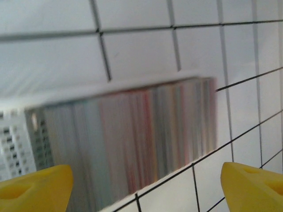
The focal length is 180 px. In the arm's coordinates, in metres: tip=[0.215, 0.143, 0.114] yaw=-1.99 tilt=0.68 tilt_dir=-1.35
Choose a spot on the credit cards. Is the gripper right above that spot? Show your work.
Credit cards: at (128, 133)
Going straight down, the gripper lands at: (111, 149)
Gap right in the picture ≈ 0.015 m
Gap up in the picture ≈ 0.011 m
Picture right, in the arm's axes = (cos(yaw), sin(yaw)) = (cos(-1.99), sin(-1.99)) = (-0.407, -0.913)
Picture up, in the arm's axes = (-sin(yaw), cos(yaw)) = (0.913, -0.407)
Move = gap right · picture right + gap up · picture up = 0.015 · (-0.407, -0.913) + 0.011 · (0.913, -0.407) = (0.004, -0.018) m
Target = tip + move = (0.215, 0.143) + (0.004, -0.018) = (0.219, 0.125) m
Distance to move = √(0.004² + (-0.018)²) = 0.018 m
Lined up (within 0.02 m)? 0.018 < 0.02, so yes
